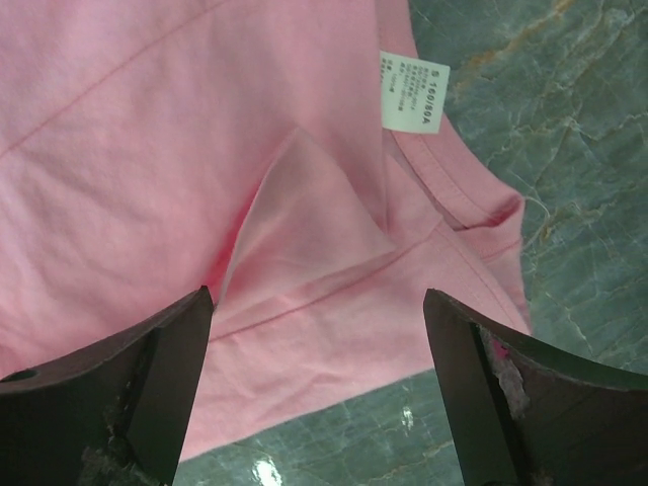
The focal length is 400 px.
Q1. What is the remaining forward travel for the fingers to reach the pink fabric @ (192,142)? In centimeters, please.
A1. 5.7 centimeters

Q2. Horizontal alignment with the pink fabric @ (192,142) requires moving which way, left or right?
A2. Left

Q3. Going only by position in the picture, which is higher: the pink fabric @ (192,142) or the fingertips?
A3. The pink fabric @ (192,142)

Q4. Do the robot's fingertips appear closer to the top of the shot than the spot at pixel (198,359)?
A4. Yes

